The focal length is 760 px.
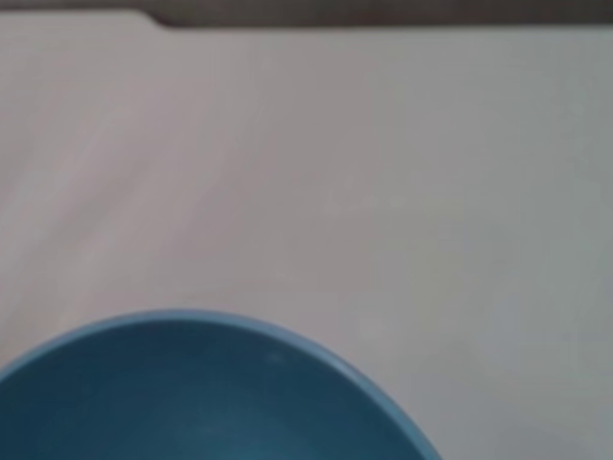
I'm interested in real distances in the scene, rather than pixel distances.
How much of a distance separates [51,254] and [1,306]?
3.7cm

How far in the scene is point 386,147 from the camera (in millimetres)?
418

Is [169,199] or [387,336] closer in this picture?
[387,336]

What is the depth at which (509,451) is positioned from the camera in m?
0.301

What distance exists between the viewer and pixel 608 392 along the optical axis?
12.21 inches

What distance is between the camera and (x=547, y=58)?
1.441 feet

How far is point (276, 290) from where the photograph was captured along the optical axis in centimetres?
36.7

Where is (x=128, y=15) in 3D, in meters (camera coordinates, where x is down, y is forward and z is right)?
(-0.155, 0.554, -0.129)

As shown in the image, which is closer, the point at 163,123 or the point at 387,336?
the point at 387,336

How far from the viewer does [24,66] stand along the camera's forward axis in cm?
54.1

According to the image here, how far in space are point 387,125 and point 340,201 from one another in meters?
0.060

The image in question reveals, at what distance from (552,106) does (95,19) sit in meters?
0.333

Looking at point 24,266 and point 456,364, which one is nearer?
point 456,364

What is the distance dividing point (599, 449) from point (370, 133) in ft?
0.668

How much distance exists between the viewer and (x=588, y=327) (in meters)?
0.330

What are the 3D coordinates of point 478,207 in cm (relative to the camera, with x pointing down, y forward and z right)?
(-1.1, 38.1, 8.5)

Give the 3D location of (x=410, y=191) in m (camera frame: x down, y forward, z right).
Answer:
(-0.020, 0.394, 0.053)

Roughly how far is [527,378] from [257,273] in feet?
0.442

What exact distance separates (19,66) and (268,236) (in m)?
0.267

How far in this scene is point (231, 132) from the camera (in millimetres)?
450

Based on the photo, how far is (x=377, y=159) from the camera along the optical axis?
0.413m
